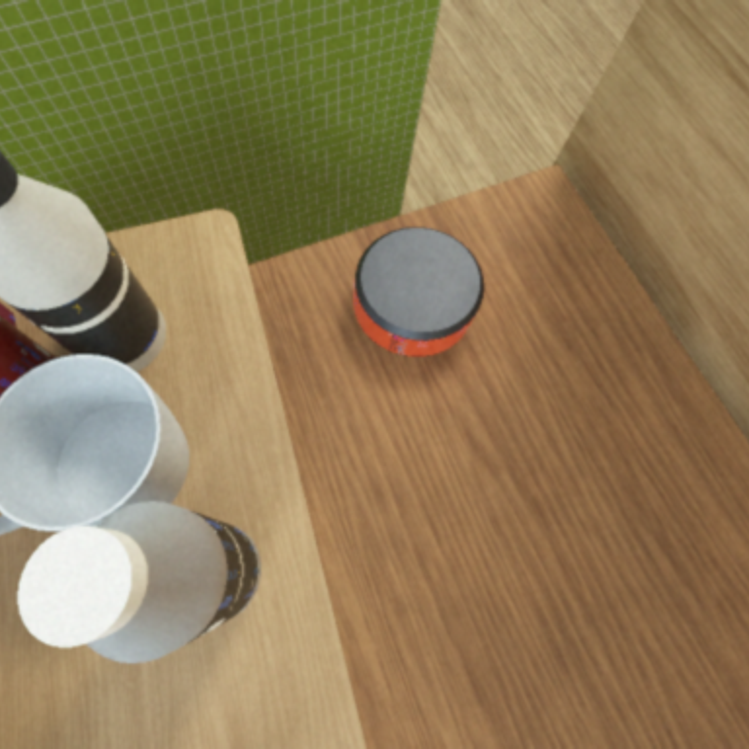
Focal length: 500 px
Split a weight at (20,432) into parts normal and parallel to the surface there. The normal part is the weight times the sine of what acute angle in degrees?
roughly 3 degrees
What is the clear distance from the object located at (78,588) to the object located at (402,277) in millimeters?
roughly 148 mm
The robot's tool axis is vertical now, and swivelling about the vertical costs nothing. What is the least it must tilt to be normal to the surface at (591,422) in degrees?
roughly 0 degrees
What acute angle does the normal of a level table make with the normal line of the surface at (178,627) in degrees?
roughly 67 degrees
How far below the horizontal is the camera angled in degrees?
roughly 69 degrees
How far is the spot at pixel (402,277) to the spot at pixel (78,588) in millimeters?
roughly 252 mm
